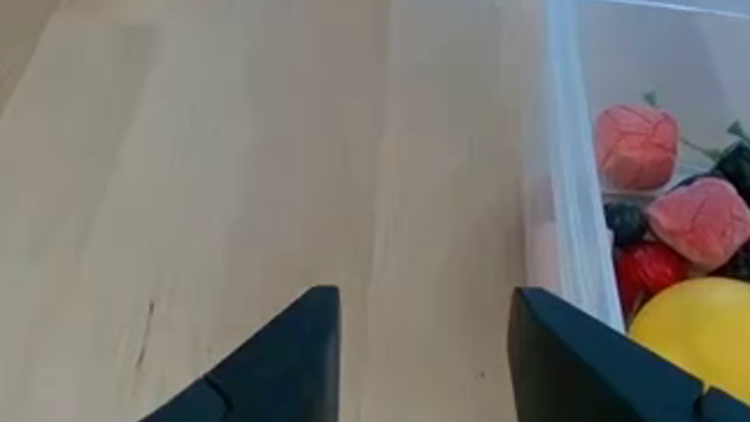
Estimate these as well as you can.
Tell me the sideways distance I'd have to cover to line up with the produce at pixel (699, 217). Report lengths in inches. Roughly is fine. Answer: right: 4 in
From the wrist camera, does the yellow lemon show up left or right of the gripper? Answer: right
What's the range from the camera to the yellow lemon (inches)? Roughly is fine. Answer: 9 in
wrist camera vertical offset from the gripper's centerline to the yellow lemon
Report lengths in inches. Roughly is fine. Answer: down: 2 in
